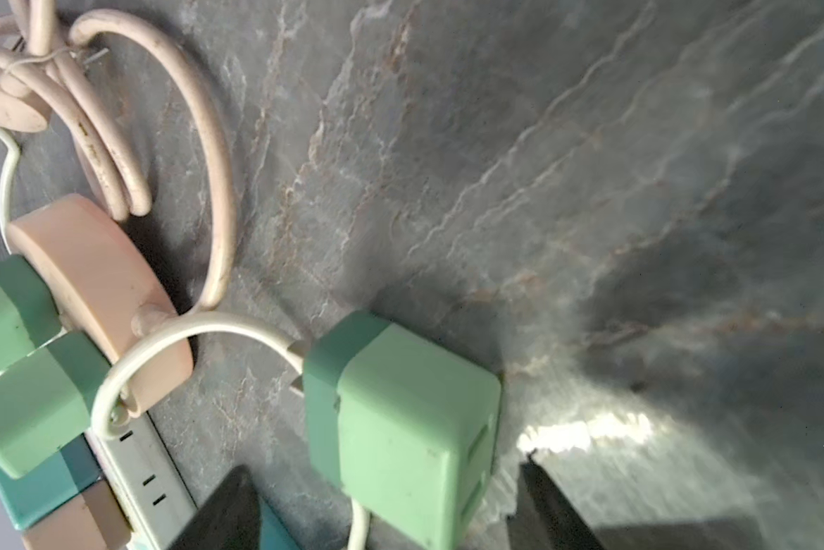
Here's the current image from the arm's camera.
Estimate how much forward motion is left before the fingertips draw level with the loose green plug located at column 403, row 429.
0.5 inches

How far sideways must you move the gripper to be aligned with the loose green plug located at column 403, row 429?
0.2 inches right

